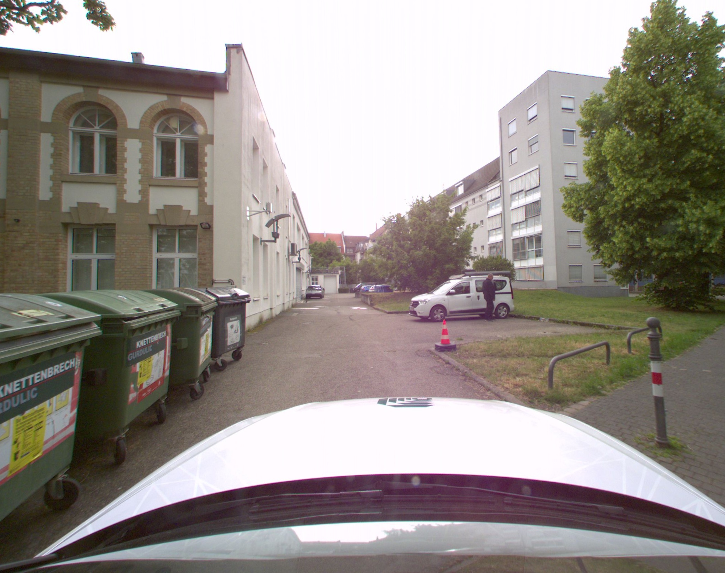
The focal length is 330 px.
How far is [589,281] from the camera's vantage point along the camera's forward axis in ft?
91.1

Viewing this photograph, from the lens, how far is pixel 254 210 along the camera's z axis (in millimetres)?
11773

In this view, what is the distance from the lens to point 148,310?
356 centimetres

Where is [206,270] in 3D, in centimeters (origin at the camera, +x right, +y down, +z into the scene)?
(-459, -50, 1061)

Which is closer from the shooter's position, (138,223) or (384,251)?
(138,223)

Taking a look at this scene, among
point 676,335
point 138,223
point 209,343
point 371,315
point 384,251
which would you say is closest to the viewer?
point 209,343

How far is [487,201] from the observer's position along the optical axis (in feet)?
123

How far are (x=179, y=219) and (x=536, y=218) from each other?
29.7 meters

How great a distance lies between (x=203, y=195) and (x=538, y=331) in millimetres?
10610

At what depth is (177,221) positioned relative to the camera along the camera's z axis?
1045cm

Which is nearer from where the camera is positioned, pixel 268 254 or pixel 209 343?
pixel 209 343

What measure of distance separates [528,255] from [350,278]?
1999 inches

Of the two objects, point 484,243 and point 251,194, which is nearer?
point 251,194

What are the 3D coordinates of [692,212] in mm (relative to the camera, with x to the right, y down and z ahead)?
(11938, -2634, 10696)

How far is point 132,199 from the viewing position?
1039 cm

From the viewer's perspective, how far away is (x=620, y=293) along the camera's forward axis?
92.1 feet

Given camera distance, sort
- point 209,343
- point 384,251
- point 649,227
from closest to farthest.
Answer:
1. point 209,343
2. point 649,227
3. point 384,251

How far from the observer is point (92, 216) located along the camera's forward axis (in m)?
10.2

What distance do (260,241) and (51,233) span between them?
18.3 feet

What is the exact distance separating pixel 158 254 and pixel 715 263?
1887cm

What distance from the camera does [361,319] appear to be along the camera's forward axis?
1512cm

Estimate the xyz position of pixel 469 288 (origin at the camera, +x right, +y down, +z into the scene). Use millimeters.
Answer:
(4409, 79, 13282)

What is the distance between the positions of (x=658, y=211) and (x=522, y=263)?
2067 centimetres
